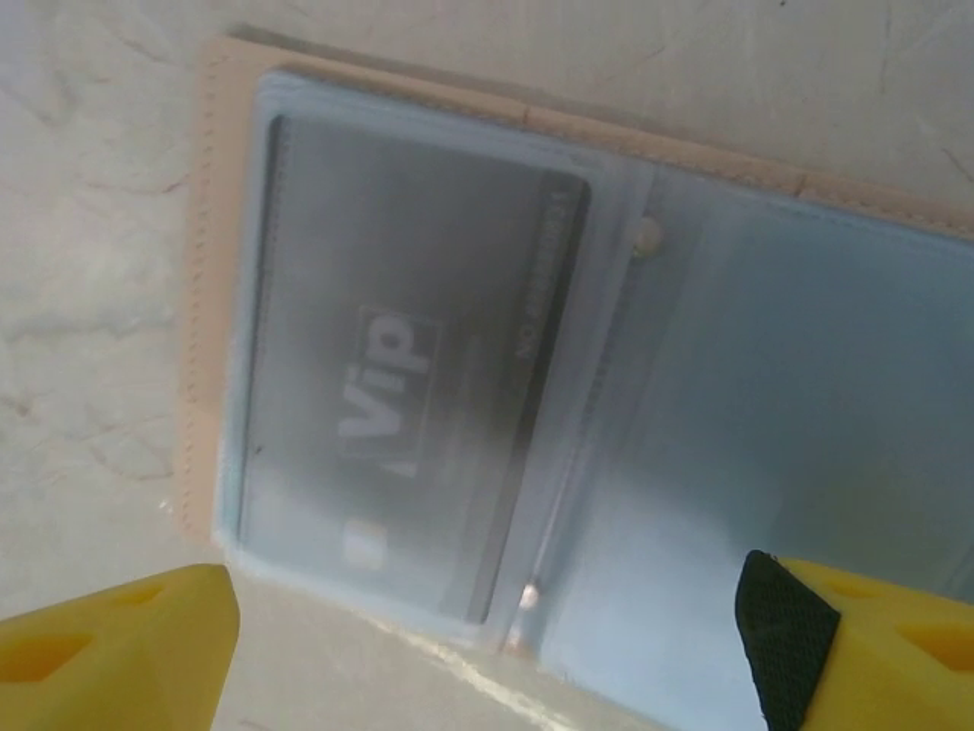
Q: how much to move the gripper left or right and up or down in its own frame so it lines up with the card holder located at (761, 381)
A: 4.2 centimetres to the right, 3.0 centimetres up
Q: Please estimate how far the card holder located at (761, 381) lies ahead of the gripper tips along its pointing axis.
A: 1.4 centimetres
